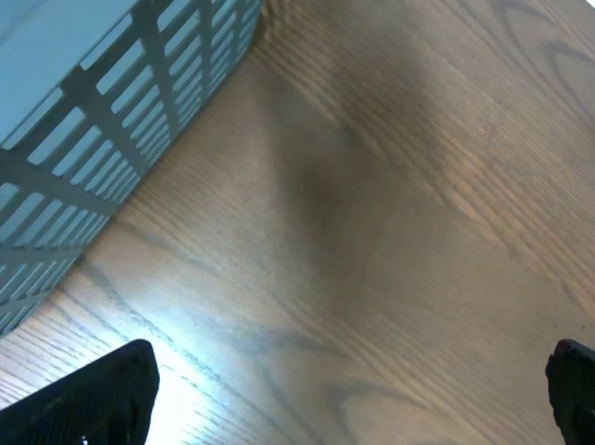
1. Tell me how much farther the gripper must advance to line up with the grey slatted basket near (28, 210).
About 0.094 meters along the axis.
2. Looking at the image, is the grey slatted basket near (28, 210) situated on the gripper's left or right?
The answer is left.
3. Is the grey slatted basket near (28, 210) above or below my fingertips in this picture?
The grey slatted basket near (28, 210) appears above the fingertips in the picture.
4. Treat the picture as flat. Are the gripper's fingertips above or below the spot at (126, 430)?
In the picture, the gripper's fingertips are above the spot at (126, 430).
